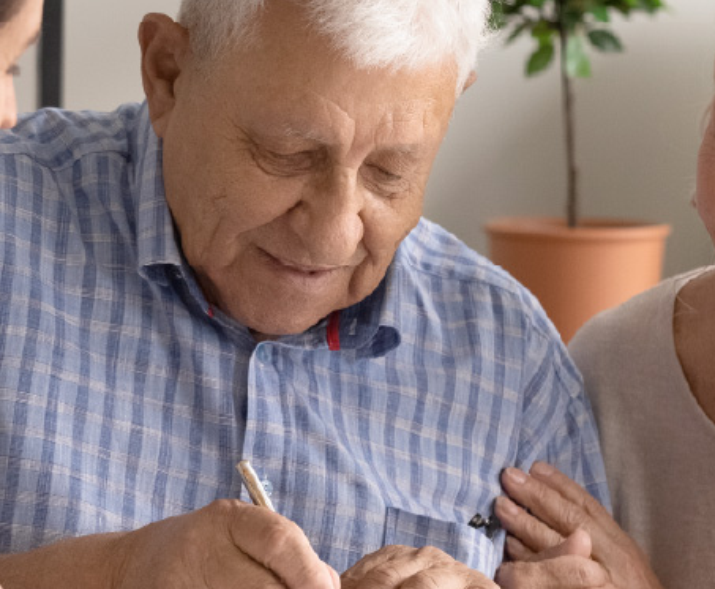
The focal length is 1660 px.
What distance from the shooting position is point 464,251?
1608 millimetres

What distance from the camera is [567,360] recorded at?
1620mm

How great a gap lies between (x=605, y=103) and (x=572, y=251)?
2.17 ft

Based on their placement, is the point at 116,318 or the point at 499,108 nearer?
the point at 116,318

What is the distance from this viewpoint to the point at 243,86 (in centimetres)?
137

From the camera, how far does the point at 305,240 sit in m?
1.39

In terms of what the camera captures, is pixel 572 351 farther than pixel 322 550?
Yes

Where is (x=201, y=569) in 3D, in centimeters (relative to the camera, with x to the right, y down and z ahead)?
(-10, 18, 107)

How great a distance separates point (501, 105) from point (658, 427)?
2918 mm

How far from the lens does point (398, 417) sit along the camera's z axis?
150 cm

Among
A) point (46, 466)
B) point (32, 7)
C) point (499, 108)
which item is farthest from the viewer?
point (499, 108)

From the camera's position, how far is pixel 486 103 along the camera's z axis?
4507 millimetres

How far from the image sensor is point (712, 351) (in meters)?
1.69

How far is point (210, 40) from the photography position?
139cm

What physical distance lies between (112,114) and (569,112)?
2682 millimetres

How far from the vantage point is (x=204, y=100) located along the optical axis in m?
1.40

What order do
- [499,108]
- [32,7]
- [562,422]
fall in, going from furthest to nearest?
1. [499,108]
2. [562,422]
3. [32,7]

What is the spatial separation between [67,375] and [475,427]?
1.25 feet

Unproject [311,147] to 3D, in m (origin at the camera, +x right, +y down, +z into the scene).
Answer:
(-0.04, -0.12, 1.36)

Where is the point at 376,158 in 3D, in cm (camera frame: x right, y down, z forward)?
(2, -11, 137)

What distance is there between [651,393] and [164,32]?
0.61m

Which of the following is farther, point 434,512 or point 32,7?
point 434,512

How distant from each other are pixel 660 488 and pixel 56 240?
2.14 feet
